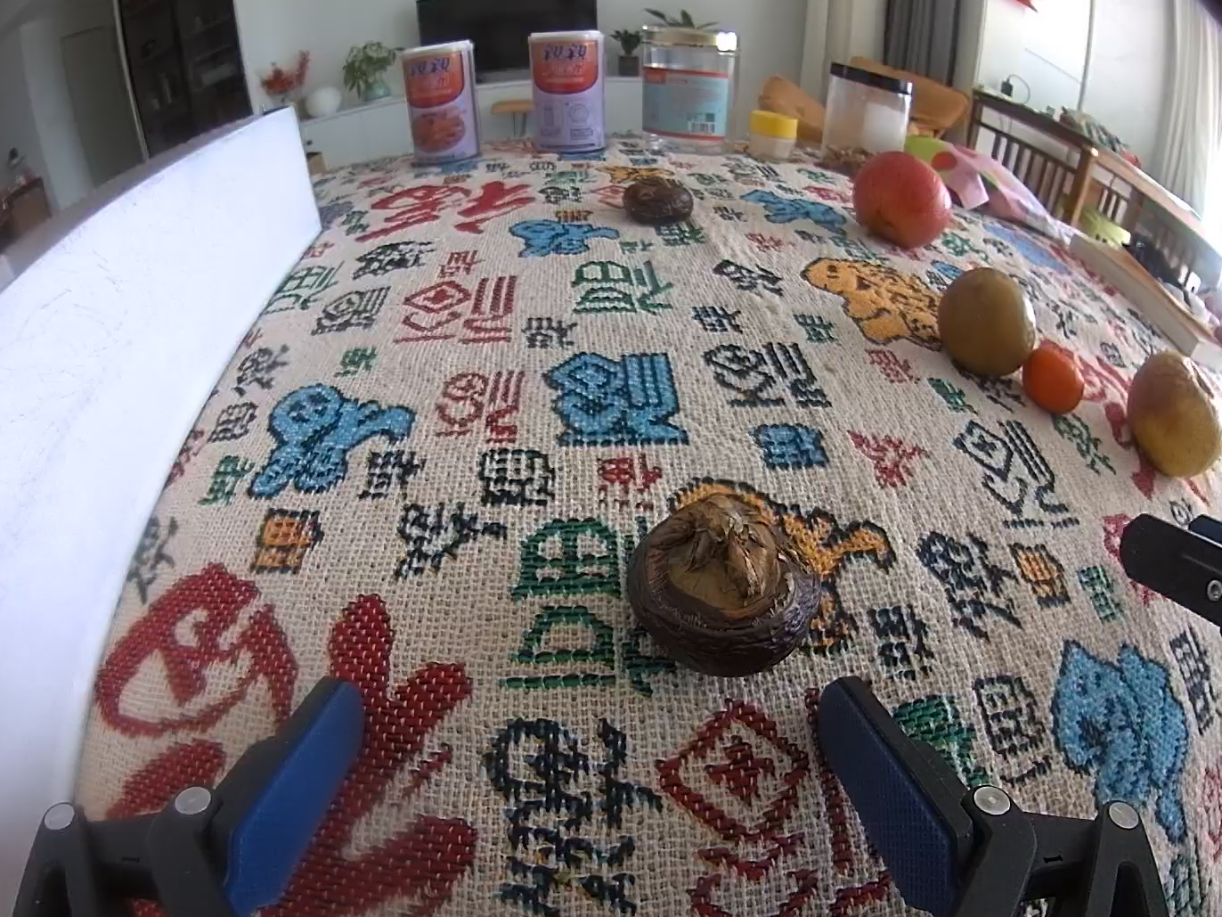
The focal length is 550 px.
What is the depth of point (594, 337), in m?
0.20
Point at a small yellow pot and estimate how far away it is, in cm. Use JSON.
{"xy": [773, 134], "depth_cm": 39.2}
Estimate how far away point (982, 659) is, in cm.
11.2
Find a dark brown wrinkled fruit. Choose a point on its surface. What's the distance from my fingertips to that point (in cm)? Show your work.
Where the fingertips would meet: pixel (583, 670), depth ≈ 13.1 cm
Dark brown wrinkled fruit: pixel (722, 584), depth ≈ 10.3 cm
Ahead = object depth − fingertip depth = 10.3 − 13.1 = -2.8 cm
Right of the fingertips ≈ 2.7 cm
Down from the fingertips ≈ -2.4 cm
Straight-line distance = √(ahead² + right² + down²) = √((-2.8)² + 2.7² + (-2.4)²) = 4.6 cm
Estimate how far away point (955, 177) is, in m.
0.36
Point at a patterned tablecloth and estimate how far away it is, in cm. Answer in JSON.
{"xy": [504, 339], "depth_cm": 20.3}
